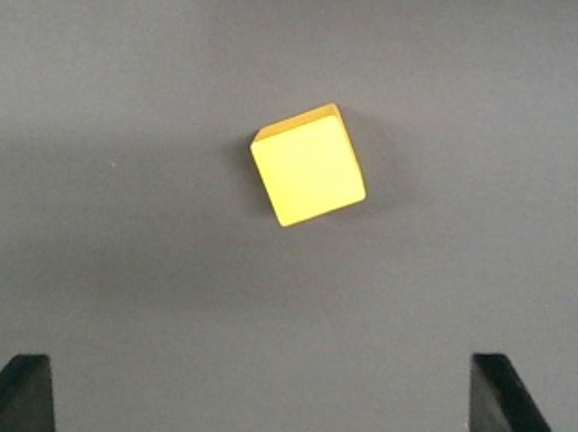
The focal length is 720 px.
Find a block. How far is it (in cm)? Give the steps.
Location: (310, 166)
Edge pixels: (290, 119), (325, 213)
Apparent size = √((325 − 290)² + (213 − 119)²) = 100 px
Actual size ≈ 5.6 cm
Distance = focal length × actual size ÷ apparent size = 720 × 5.6 ÷ 100 = 40.3 cm
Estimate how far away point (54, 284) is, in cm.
45.9
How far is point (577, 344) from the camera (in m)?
0.450
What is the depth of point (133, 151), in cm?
44.3
